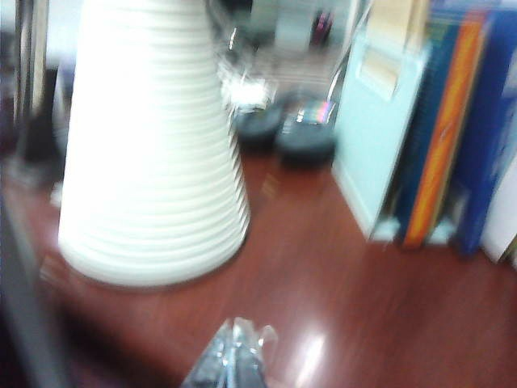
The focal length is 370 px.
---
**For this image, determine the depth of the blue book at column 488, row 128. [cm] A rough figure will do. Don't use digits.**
thirty-three centimetres

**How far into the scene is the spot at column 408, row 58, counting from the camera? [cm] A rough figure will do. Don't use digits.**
thirty-four centimetres

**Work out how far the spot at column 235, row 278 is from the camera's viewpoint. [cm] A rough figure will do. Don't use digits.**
thirty-three centimetres

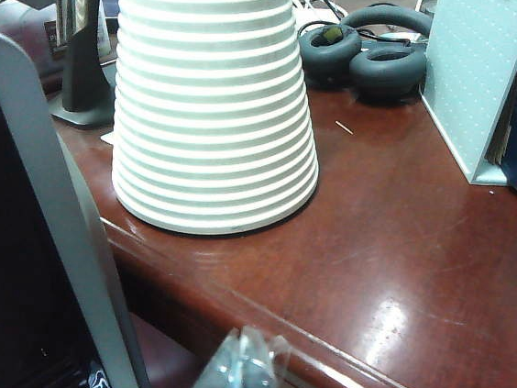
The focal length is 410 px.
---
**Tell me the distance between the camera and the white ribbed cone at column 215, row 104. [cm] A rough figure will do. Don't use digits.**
twenty-eight centimetres

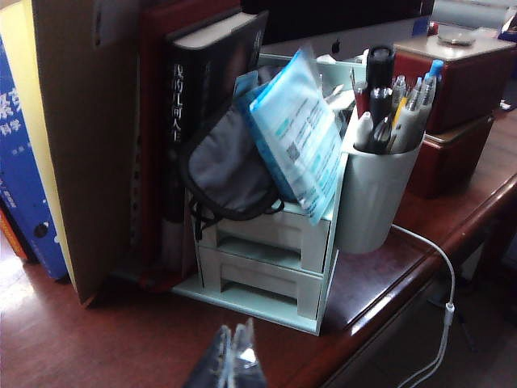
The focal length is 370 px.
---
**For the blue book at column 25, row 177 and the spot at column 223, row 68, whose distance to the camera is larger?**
the blue book at column 25, row 177

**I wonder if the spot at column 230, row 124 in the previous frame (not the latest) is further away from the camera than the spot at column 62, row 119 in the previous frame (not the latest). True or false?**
false

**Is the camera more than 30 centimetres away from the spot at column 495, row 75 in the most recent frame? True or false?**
true

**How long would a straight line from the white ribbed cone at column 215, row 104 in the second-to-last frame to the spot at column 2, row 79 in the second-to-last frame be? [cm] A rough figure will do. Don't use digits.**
fifteen centimetres

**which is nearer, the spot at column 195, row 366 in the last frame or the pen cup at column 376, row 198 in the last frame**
the pen cup at column 376, row 198 in the last frame

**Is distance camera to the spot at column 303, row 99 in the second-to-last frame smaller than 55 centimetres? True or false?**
true

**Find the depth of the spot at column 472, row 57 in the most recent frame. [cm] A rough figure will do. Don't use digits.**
forty-six centimetres

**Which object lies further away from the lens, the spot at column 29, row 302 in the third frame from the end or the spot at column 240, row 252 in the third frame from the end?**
the spot at column 240, row 252 in the third frame from the end

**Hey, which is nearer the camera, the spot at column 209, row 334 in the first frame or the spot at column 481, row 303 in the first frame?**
the spot at column 209, row 334 in the first frame

